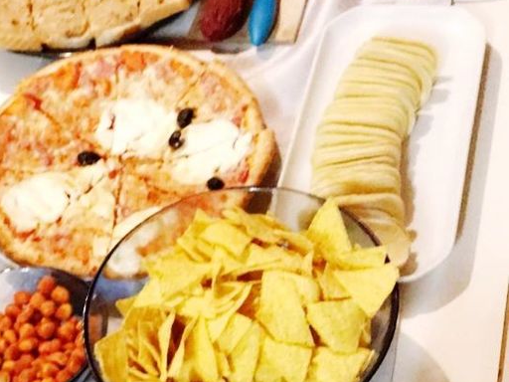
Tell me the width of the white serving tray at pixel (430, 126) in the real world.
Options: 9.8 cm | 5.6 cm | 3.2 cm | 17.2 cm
17.2 cm
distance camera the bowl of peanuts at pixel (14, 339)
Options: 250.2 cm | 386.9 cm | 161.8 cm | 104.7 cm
104.7 cm
